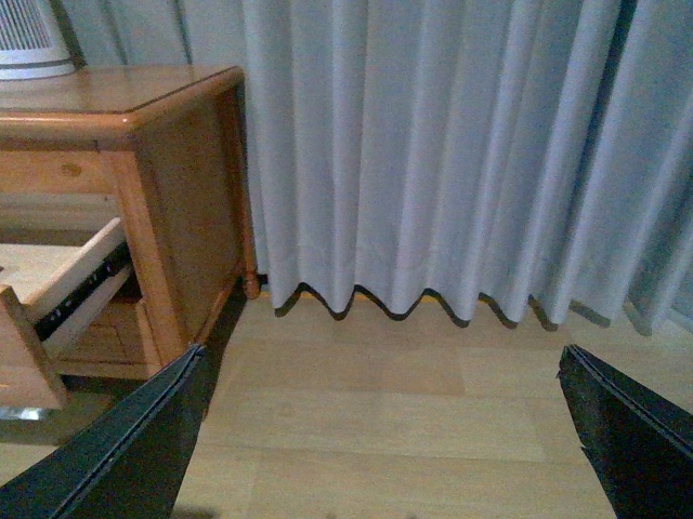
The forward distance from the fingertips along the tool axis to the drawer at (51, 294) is 272 millimeters.
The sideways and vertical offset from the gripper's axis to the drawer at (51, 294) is 300 millimeters to the left and 166 millimeters down.
